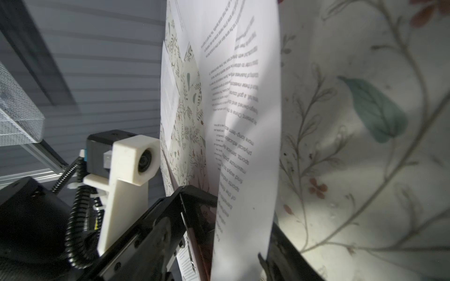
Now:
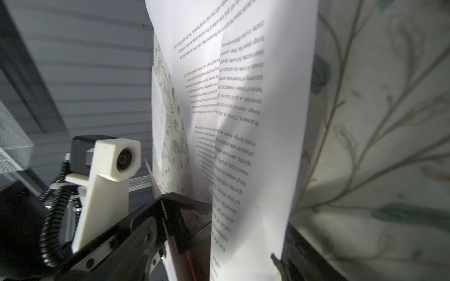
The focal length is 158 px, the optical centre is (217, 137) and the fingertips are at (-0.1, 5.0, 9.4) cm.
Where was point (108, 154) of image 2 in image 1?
[129, 158]
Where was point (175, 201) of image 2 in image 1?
[195, 197]
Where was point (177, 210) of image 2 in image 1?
[196, 205]
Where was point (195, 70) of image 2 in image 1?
[217, 68]
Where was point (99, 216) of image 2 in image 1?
[121, 217]
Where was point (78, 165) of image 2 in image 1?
[95, 167]
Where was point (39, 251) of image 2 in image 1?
[65, 250]
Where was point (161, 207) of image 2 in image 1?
[180, 201]
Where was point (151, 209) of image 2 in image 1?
[171, 207]
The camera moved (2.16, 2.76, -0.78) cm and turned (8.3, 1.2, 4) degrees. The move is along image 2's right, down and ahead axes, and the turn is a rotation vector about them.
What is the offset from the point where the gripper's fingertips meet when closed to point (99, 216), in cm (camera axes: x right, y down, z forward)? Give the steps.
Same point in image 1: (121, 217)
Lens distortion: small
Corrected for the turn = (121, 217) rotated by (-8.3, -1.2, -4) degrees = (114, 257)
Parallax in y = 257 - 216 = 41 px
Pixels from centre = 257 - 137 = 120 px
Depth = (focal length × move down - pixels from centre × move ahead) / parallax = (158 × 2.76 - 120 × (-0.78)) / 41 = (436.08 - (-93.6)) / 41 = 529.68 / 41 = 12.9 cm
Right of the camera ≈ -9.6 cm
Down from the camera ≈ 6.1 cm
From the fingertips = (right, down, depth) - fingertips = (-9.6, 6.1, 12.9) - (-0.1, 5.0, 9.4) = (-9.5, 1.1, 3.5) cm
Between the fingers? no
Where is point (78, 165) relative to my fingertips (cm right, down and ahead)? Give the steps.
Same point in image 1: (95, 167)
Lens distortion: small
Corrected for the turn = (95, 167) rotated by (-8.3, -1.2, -4) degrees = (87, 202)
Parallax in y = 202 - 165 = 37 px
Pixels from centre = 202 - 137 = 65 px
Depth = (focal length × move down - pixels from centre × move ahead) / parallax = (158 × 2.76 - 65 × (-0.78)) / 37 = (436.08 - (-50.7)) / 37 = 486.78 / 37 = 13.2 cm
Right of the camera = (x - centre x) × depth / focal length = (78 - 217) × 13.2 / 158 = -11.6 cm
Down from the camera = (y - centre y) × depth / focal length = (165 - 137) × 13.2 / 158 = 2.3 cm
From the fingertips = (right, down, depth) - fingertips = (-11.6, 2.3, 13.2) - (-0.1, 5.0, 9.4) = (-11.5, -2.7, 3.8) cm
Between the fingers? no
